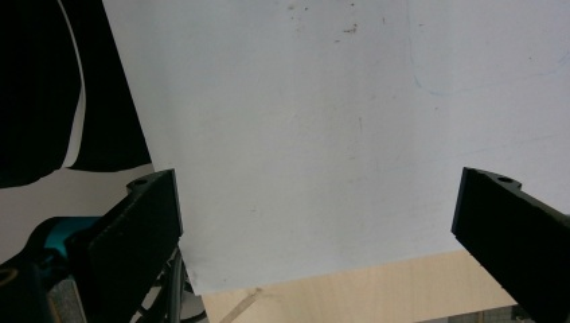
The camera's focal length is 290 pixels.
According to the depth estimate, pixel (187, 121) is 12.5 inches from the camera.
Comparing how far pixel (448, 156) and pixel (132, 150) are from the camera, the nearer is pixel (448, 156).
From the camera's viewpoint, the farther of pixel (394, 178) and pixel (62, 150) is pixel (62, 150).
